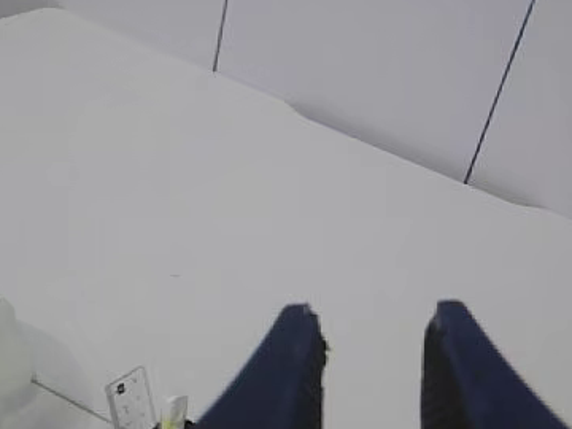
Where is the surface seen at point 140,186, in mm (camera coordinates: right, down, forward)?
(-155, -31, 865)

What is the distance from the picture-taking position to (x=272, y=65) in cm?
109.3

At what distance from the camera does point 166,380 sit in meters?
0.640

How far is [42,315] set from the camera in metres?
0.677

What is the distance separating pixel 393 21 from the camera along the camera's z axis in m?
0.975

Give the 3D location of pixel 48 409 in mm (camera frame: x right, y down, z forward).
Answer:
(-168, 138, 599)

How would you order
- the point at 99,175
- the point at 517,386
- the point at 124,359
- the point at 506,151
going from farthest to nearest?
the point at 506,151 > the point at 99,175 > the point at 124,359 > the point at 517,386

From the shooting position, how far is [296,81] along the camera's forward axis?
108.5 centimetres

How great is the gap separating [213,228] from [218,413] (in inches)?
29.16

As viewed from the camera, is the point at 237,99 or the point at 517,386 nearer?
the point at 517,386

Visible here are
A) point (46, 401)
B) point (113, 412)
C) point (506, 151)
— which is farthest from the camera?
point (506, 151)

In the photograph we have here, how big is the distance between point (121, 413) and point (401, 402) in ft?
0.952

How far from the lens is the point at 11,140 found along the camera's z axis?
89.2cm

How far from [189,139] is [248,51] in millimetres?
197

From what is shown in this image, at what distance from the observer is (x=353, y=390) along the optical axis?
0.665 m

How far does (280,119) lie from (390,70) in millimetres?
167

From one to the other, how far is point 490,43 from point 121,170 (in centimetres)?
46.0

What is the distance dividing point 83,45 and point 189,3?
0.533ft

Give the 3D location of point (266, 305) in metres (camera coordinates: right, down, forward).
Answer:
(-0.018, 0.084, 0.736)

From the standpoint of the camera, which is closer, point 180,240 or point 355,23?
point 180,240

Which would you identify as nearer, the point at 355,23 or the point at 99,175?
the point at 99,175

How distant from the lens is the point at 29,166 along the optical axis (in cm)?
85.7

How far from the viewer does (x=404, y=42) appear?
980 millimetres
